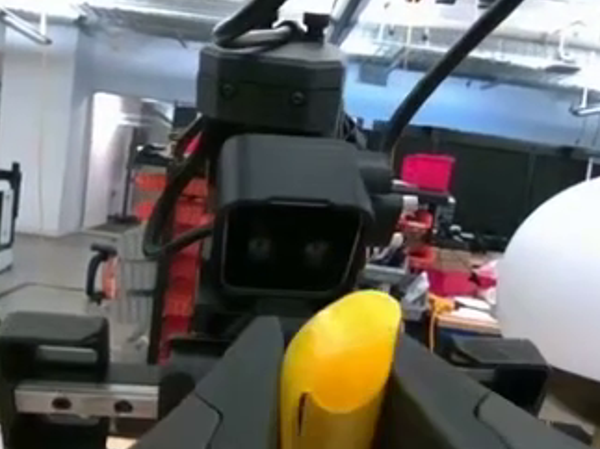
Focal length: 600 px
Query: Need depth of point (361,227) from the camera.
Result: 192 millimeters
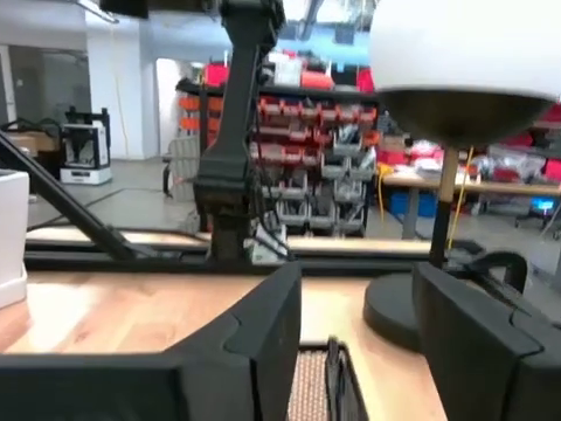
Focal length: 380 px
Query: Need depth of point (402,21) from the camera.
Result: 327 millimeters
